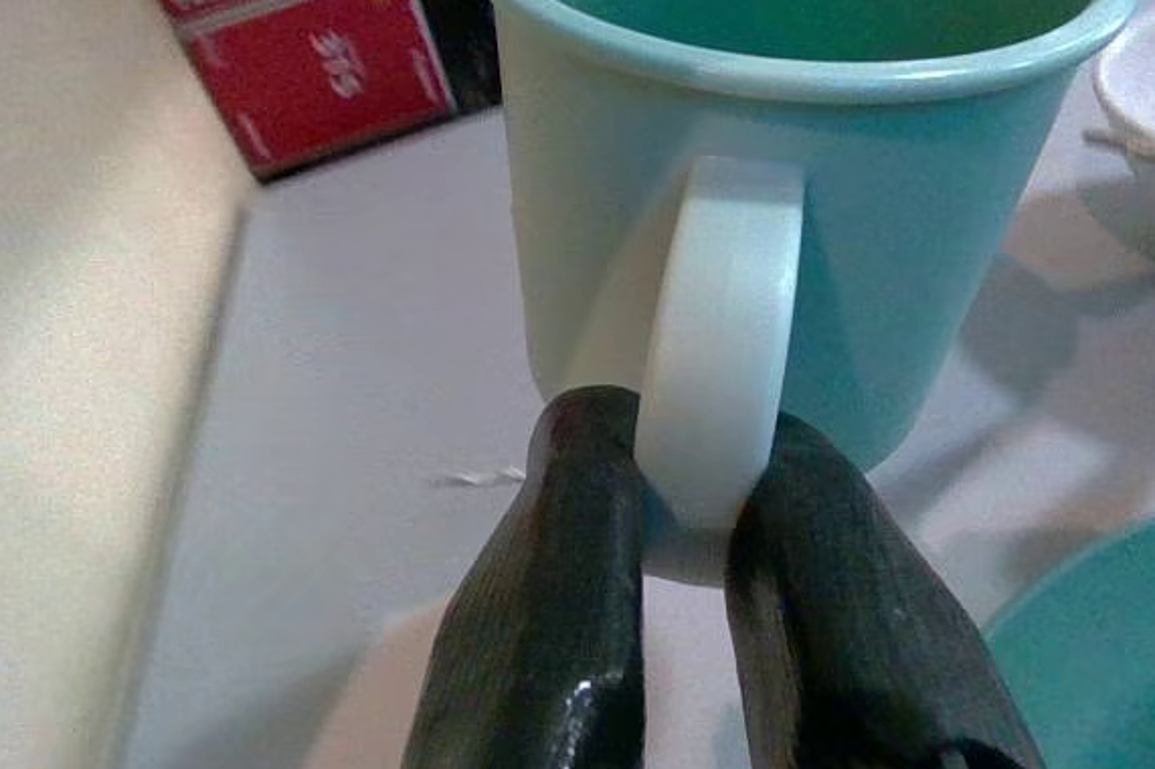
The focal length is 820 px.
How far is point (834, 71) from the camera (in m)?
0.080
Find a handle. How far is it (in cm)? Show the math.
Position in the image: (721, 324)
Edge pixels: (688, 529), (751, 160)
Apparent size = sqrt((751 - 688)^2 + (529 - 160)^2) = 374 px
True size: about 3.8 cm
Distance from the camera = focal length * true size / apparent size = 820 * 3.8 / 374 = 8.3 cm
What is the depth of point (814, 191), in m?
0.088
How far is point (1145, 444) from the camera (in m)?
0.221
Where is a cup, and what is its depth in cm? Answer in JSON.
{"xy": [789, 75], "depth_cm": 7.9}
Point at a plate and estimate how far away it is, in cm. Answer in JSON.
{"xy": [1125, 654], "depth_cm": 15.4}
